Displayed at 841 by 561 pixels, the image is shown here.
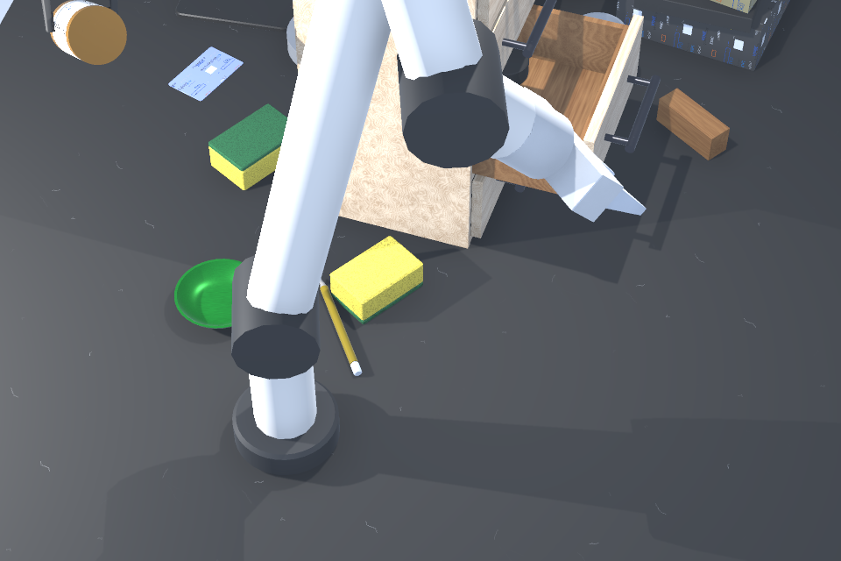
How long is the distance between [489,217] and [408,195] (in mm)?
108

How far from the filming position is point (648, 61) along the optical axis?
2.235 metres

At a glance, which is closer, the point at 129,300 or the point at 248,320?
the point at 248,320

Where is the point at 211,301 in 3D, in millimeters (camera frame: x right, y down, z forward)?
(-234, 23, 1972)

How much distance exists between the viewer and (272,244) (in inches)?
63.00

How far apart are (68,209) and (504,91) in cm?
81.2

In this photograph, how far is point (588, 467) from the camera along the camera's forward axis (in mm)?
1830

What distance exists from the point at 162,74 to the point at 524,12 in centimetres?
52.1

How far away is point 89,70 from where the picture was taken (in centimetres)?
222.5

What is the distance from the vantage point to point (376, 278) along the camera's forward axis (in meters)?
1.949

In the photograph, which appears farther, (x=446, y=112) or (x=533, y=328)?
(x=533, y=328)

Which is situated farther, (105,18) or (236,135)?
(236,135)

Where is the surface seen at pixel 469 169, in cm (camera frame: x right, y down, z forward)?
(5.3, -12.1, 193.0)

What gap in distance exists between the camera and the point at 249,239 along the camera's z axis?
2.038m

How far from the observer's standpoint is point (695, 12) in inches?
85.60

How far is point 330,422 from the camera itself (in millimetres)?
1824

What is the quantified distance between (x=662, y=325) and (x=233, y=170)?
1.756ft
